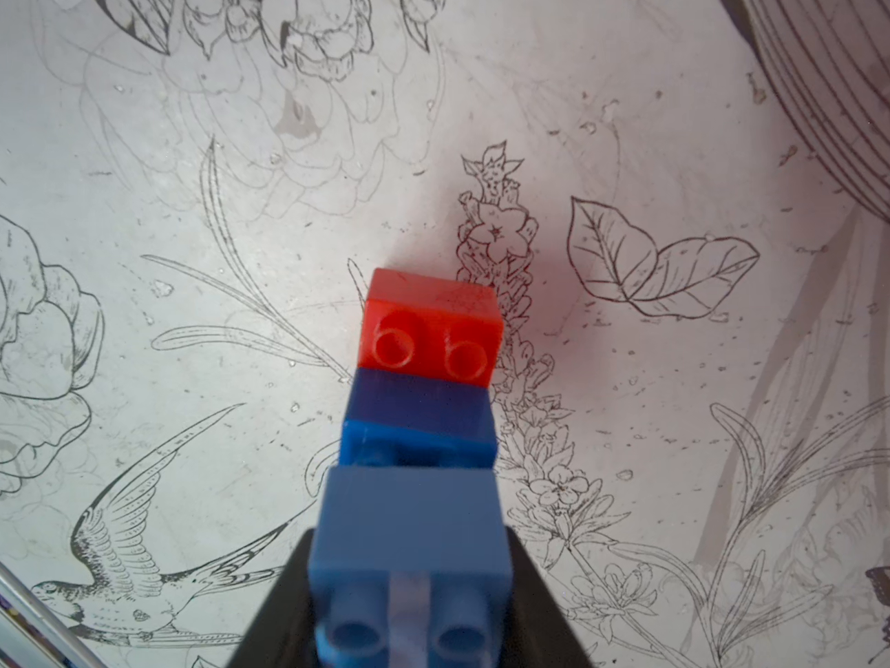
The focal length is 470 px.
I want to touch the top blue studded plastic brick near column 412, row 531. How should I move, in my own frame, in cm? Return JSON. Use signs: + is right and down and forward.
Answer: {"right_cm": 0.0, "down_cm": -2.1, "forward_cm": -1.1}
